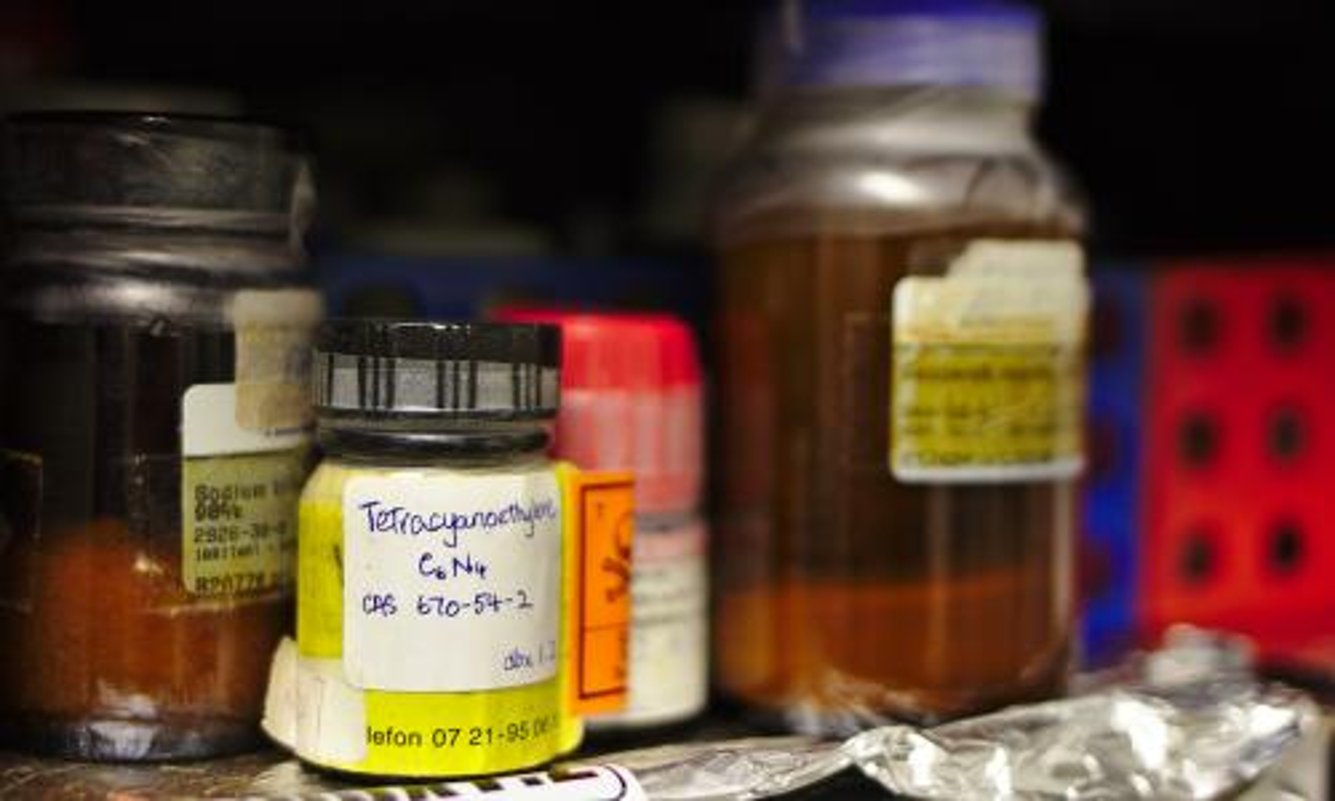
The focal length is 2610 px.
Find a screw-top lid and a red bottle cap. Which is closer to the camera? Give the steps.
Screw-top lid: at (436, 369), depth ≈ 43.9 cm
Red bottle cap: at (628, 401), depth ≈ 48.7 cm
Depths: 43.9 < 48.7
Closer: screw-top lid
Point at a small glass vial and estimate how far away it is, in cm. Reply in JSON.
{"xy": [431, 556], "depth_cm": 43.8}
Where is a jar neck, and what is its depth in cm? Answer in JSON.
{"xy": [898, 118], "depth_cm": 49.9}
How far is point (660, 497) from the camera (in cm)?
49.5
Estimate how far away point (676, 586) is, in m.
0.496
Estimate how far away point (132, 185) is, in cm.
45.8
